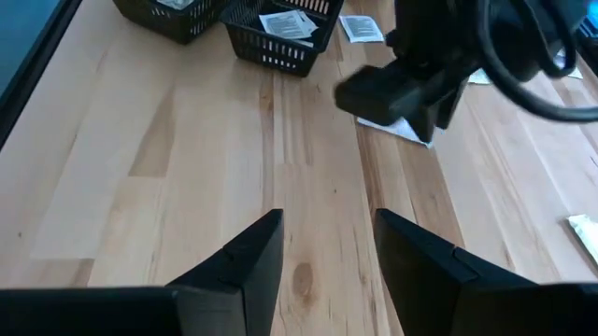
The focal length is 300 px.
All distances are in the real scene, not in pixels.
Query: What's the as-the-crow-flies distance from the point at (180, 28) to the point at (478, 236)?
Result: 37.0cm
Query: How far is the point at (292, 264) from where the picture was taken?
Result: 24.4cm
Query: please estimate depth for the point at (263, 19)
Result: 38.5cm
